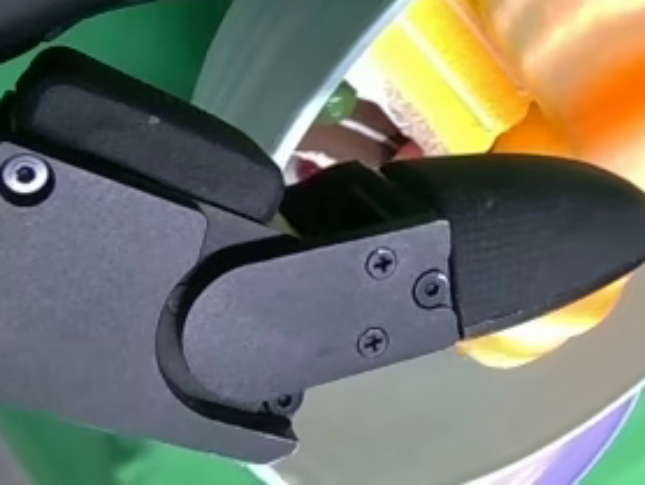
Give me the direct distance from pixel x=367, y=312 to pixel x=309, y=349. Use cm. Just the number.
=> 0.9
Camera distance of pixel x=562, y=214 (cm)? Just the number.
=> 12.9
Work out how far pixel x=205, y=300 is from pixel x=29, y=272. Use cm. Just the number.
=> 1.9
